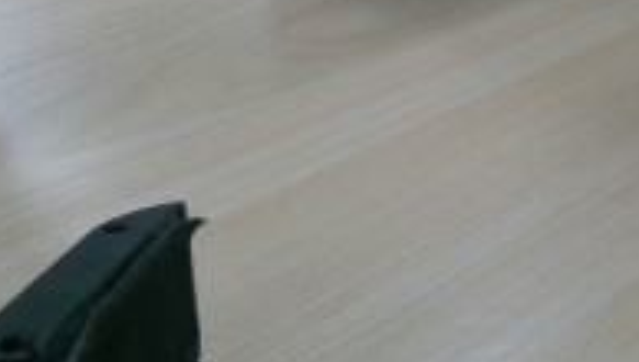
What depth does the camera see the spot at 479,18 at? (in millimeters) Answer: Its depth is about 266 millimeters.
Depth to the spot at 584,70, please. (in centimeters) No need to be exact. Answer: Approximately 24 centimeters.
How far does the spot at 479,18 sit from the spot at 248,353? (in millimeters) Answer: I'd say 164 millimeters.
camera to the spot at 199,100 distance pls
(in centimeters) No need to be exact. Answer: Its depth is about 23 centimeters.
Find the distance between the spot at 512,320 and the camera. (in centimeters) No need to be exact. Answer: Its depth is about 16 centimeters.
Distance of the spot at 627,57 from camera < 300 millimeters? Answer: yep
